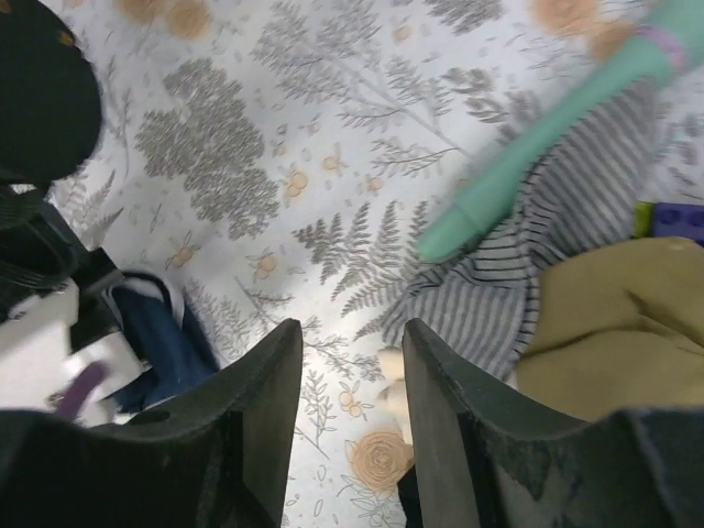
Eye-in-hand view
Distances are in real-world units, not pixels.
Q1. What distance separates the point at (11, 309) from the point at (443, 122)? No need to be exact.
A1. Just about 26 centimeters.

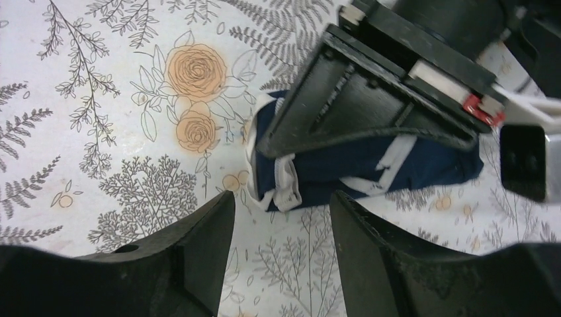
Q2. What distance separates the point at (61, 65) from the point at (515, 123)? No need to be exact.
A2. Just about 27 centimeters.

